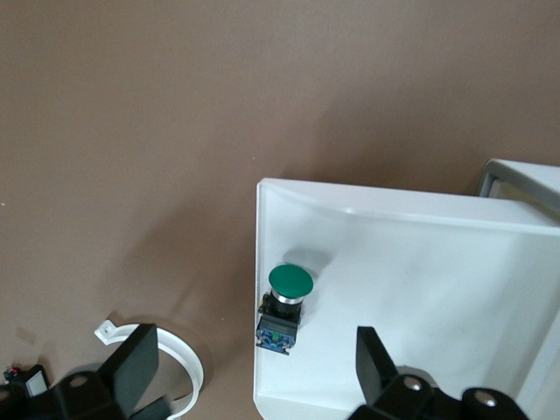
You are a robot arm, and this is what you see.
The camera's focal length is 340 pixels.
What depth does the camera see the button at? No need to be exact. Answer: ~30 cm
